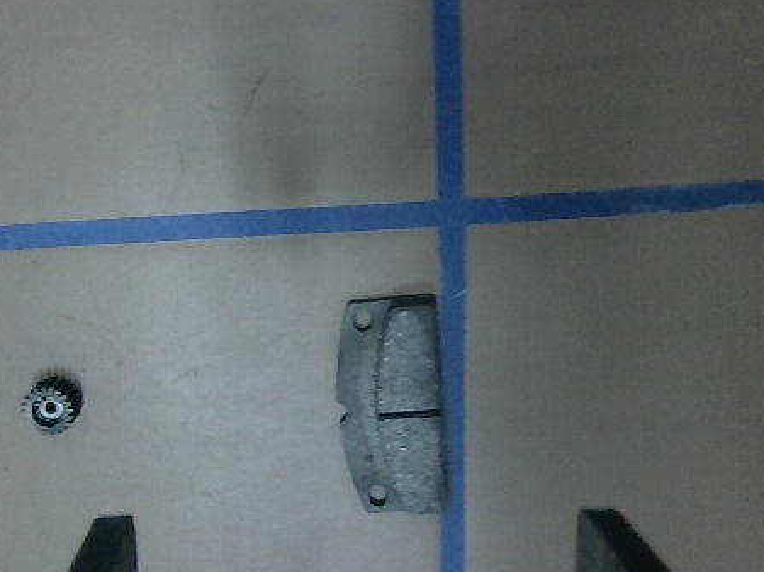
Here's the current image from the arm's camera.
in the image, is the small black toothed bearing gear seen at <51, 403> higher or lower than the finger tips Higher
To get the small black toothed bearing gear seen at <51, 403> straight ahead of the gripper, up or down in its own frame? Down
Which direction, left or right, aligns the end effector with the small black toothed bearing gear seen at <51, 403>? Left
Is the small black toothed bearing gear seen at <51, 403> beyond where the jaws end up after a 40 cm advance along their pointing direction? Nope
